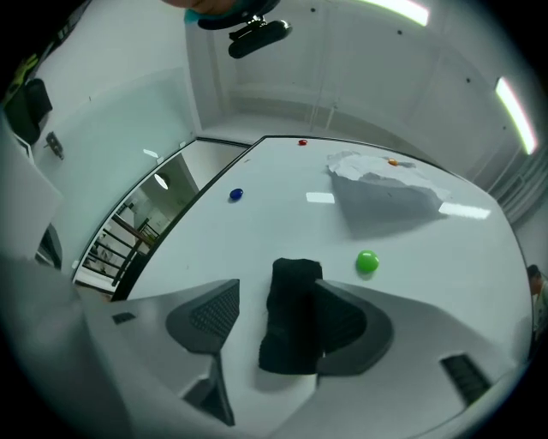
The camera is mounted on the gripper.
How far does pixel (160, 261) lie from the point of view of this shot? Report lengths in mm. 182 mm.
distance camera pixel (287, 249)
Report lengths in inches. 6.6 in.
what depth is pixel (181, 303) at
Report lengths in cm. 4.7 cm.
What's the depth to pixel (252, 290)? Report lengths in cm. 14.0 cm.
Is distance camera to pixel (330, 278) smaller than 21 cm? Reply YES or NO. YES.
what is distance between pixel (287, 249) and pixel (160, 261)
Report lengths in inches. 8.8 in.
